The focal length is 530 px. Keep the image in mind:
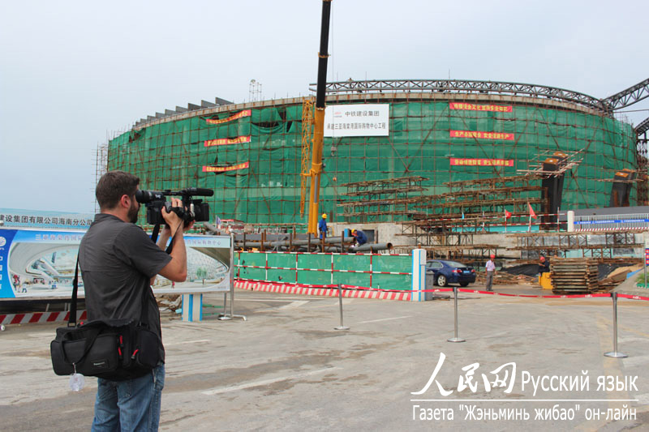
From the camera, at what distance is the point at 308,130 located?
5047cm

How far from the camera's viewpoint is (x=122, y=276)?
298cm

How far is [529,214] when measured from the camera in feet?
124

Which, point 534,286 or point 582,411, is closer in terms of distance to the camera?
point 582,411

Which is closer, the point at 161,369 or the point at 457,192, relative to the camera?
the point at 161,369

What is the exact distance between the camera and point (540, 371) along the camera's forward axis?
7125 mm

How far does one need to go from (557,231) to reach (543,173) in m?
9.08

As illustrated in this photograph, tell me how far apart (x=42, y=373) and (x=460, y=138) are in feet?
150

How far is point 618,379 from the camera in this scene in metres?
6.61

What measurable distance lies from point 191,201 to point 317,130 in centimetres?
2463

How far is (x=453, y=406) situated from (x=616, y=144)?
2273 inches

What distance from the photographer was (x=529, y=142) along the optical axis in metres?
49.7

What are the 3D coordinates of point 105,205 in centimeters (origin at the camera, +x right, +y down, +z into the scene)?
(-133, -6, 318)

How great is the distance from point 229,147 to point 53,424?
50213mm

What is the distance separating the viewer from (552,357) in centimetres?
815

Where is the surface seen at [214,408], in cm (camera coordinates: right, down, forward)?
(-115, 202, 548)

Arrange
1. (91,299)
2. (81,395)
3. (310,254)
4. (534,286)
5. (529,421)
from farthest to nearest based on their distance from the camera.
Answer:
(534,286), (310,254), (81,395), (529,421), (91,299)

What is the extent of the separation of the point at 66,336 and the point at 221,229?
3734cm

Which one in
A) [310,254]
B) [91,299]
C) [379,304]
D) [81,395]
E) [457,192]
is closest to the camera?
[91,299]

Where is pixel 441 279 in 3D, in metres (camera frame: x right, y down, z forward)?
(5.94, 3.20, 26.59)

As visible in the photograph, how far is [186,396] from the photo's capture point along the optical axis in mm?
5973

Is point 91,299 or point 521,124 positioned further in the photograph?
point 521,124

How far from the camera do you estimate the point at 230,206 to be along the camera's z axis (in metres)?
53.3
